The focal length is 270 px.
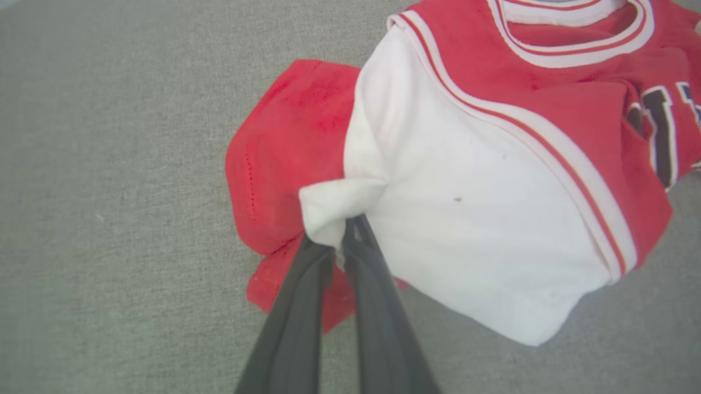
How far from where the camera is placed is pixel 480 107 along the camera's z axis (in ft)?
0.435

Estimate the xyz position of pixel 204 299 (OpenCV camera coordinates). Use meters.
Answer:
(-0.073, 0.056, 0.134)

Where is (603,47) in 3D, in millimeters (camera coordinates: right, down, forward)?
(177, -98, 173)

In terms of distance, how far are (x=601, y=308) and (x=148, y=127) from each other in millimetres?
286

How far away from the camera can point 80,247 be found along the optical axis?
14.3cm

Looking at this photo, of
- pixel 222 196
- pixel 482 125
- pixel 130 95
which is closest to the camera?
pixel 482 125

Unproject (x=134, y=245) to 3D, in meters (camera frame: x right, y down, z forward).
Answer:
(-0.116, 0.031, 0.142)

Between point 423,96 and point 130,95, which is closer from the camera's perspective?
point 423,96

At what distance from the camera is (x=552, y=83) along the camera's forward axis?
6.51 inches

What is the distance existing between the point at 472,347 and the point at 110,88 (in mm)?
277

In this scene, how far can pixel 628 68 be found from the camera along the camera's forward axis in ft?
0.537

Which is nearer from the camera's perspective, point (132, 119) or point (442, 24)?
point (442, 24)

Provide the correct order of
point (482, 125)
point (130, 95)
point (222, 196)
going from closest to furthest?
point (482, 125) < point (222, 196) < point (130, 95)

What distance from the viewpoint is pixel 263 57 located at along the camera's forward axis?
18.5cm

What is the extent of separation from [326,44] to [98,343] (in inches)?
8.77

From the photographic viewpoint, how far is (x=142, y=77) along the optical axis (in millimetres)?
182

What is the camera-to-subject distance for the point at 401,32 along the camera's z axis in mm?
131

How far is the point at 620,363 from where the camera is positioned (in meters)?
0.131

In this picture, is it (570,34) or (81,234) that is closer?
(81,234)

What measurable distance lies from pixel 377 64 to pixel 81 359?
0.209 metres

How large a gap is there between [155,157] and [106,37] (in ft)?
0.434

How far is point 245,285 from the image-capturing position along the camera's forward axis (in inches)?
5.34
